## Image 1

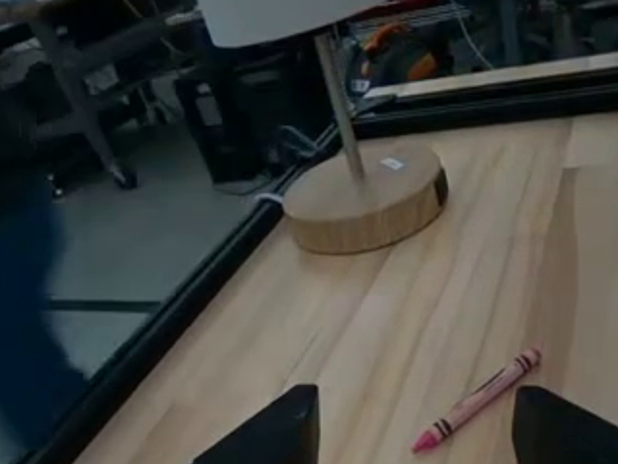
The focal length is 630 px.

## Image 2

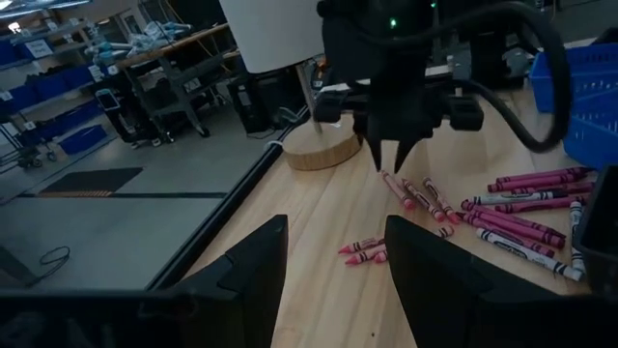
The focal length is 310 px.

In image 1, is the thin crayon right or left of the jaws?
right
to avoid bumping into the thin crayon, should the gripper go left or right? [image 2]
left
